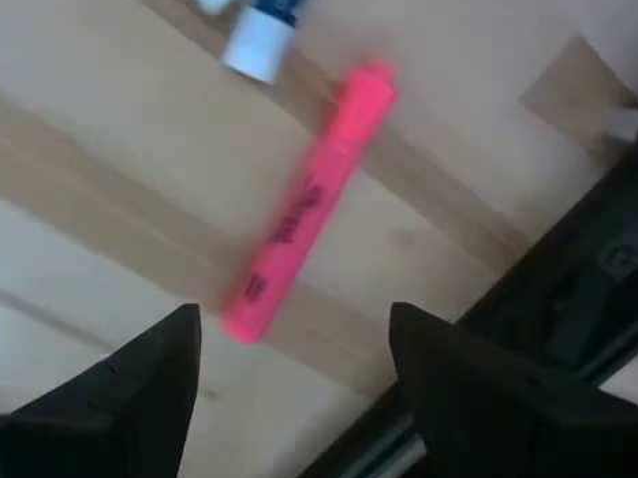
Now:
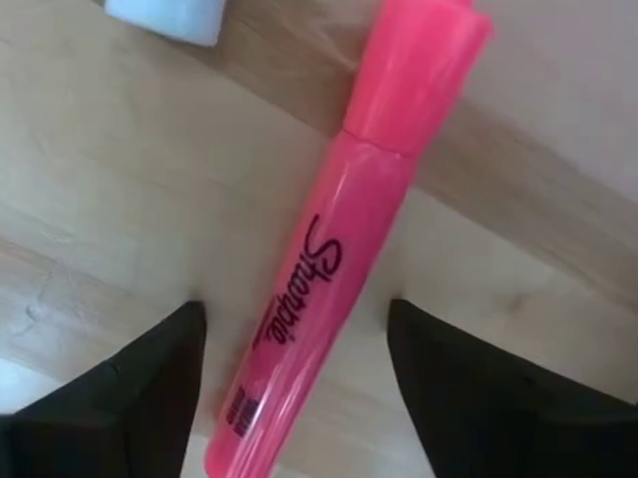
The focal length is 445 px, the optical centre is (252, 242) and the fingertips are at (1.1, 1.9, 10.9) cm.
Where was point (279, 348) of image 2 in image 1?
[281, 246]
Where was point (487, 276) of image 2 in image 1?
[389, 221]
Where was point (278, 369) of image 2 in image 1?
[279, 259]
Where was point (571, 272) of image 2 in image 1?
[434, 221]
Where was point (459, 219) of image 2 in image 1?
[377, 186]
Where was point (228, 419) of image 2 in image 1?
[246, 294]
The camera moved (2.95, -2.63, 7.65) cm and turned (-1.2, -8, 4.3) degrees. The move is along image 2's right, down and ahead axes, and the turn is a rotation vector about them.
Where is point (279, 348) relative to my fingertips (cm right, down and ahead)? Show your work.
Match in image 1: (281, 246)
Lens distortion: small
Corrected for the turn = (281, 246) rotated by (1.2, 8, -4.3) degrees = (344, 232)
Disparity in y = 232 − 348 = -116 px
Pixels from centre = 232 − 242 = -10 px
Depth = (focal length × move down − pixels from centre × move ahead) ÷ disparity = (445 × (-2.63) − (-10) × 7.65) ÷ (-116) = (-1170.35 − (-76.5)) ÷ (-116) = -1093.85 ÷ (-116) = 9.4 cm
Right of the camera = (x − centre x) × depth ÷ focal length = (279 − 252) × 9.4 ÷ 445 = 0.6 cm
Down from the camera = (y − centre y) × depth ÷ focal length = (348 − 242) × 9.4 ÷ 445 = 2.2 cm
From the fingertips = (right, down, depth) − fingertips = (0.6, 2.2, 9.4) − (1.1, 1.9, 10.9) = (-0.5, 0.3, -1.5) cm
Between the fingers? yes
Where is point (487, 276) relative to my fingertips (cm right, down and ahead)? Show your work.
Match in image 1: (389, 221)
Lens distortion: small
Corrected for the turn = (389, 221) rotated by (1.2, 8, -4.3) degrees = (458, 197)
Disparity in y = 197 − 276 = -79 px
Pixels from centre = 197 − 242 = -45 px
Depth = (focal length × move down − pixels from centre × move ahead) ÷ disparity = (445 × (-2.63) − (-45) × 7.65) ÷ (-79) = (-1170.35 − (-344.25)) ÷ (-79) = -826.1 ÷ (-79) = 10.5 cm
Right of the camera = (x − centre x) × depth ÷ focal length = (487 − 252) × 10.5 ÷ 445 = 5.5 cm
Down from the camera = (y − centre y) × depth ÷ focal length = (276 − 242) × 10.5 ÷ 445 = 0.8 cm
From the fingertips = (right, down, depth) − fingertips = (5.5, 0.8, 10.5) − (1.1, 1.9, 10.9) = (4.4, -1.1, -0.4) cm
Between the fingers? maybe
